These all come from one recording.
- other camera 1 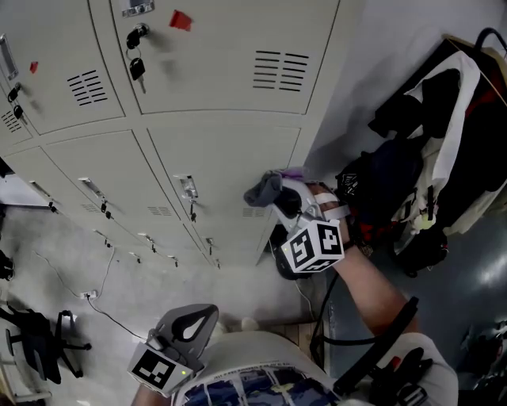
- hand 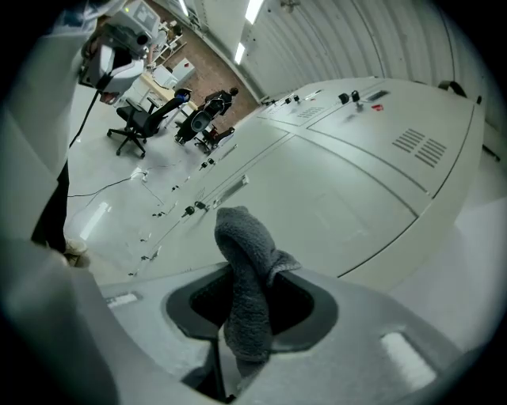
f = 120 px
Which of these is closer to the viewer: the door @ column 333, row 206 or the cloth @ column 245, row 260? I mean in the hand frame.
The cloth is closer.

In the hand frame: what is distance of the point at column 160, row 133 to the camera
2004 mm, roughly.

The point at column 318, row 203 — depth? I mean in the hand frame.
Close to 129 mm.

